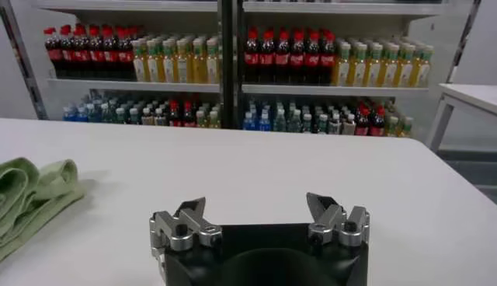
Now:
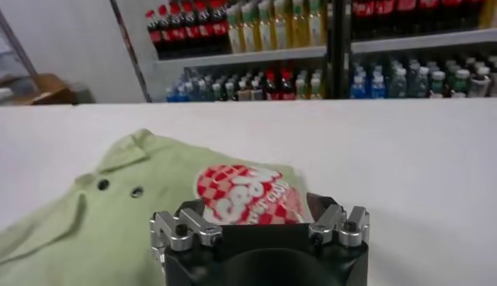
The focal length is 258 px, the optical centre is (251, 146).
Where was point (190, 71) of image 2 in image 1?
[96, 93]
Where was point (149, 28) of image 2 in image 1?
[47, 45]
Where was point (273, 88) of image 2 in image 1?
[176, 116]
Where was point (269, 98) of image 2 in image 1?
[171, 125]
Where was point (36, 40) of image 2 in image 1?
out of view
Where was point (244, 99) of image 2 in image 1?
[148, 124]
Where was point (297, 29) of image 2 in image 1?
[198, 68]
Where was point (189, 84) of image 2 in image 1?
[91, 106]
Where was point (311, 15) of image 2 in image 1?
[209, 57]
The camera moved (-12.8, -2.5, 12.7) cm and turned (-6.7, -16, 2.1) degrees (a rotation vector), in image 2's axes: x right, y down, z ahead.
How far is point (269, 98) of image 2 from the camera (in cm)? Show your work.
Same point in image 1: (171, 125)
Lens distortion: small
With the camera's turn undone = (171, 125) rotated by (6.7, 16, -2.1) degrees = (244, 97)
Disparity in x = 244 − 269 = -25 px
Pixels from centre = 244 − 251 = -7 px
Depth = (focal length × move right − pixels from centre × move ahead) ÷ disparity = (258 × (-12.8) − (-7) × 12.7) ÷ (-25) = (-3302.4 − (-88.9)) ÷ (-25) = -3213.5 ÷ (-25) = 128.5 cm
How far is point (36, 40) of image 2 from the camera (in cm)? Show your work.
Same point in image 1: out of view, so can't triangulate
Depth by eye ≈ 232.3 cm
